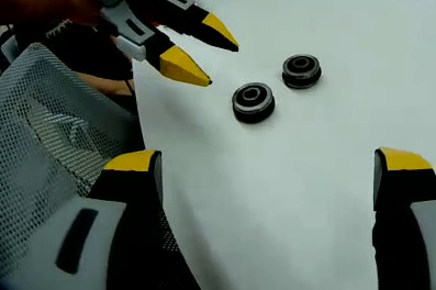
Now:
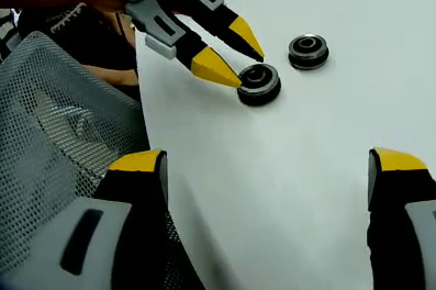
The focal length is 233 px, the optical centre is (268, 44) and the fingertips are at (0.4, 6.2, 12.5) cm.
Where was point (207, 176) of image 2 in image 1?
[205, 191]
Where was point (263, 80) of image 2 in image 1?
[257, 99]
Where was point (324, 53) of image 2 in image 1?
[317, 72]
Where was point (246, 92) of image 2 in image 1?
[241, 110]
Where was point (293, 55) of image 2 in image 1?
[287, 74]
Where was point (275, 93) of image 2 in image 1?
[270, 111]
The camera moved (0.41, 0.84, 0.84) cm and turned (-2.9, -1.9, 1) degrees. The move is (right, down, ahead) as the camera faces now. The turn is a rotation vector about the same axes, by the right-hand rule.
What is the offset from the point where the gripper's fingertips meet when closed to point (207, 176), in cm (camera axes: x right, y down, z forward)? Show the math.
Same point in image 1: (205, 191)
Lens distortion: too large to triangulate
Depth by eye ≈ 16.2 cm
Right of the camera ≈ -4.9 cm
Down from the camera ≈ 10.7 cm
From the fingertips = (right, down, depth) − fingertips = (-4.9, 10.7, 16.2) − (0.4, 6.2, 12.5) = (-5.3, 4.5, 3.7) cm
Would the fingertips close on that exact spot? no
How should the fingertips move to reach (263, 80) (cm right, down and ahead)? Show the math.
Same point in image 1: (257, 99)
Lens distortion: small
With the camera's turn undone = (257, 99) rotated by (2.9, 1.9, -1) degrees = (266, 87)
Disparity in y = 87 − 80 = 7 px, too small to triangulate
Depth by eye ≈ 21.7 cm
Right of the camera ≈ -0.5 cm
Down from the camera ≈ 3.5 cm
From the fingertips = (right, down, depth) − fingertips = (-0.5, 3.5, 21.7) − (0.4, 6.2, 12.5) = (-0.9, -2.7, 9.2) cm
Would the fingertips close on that exact spot? no
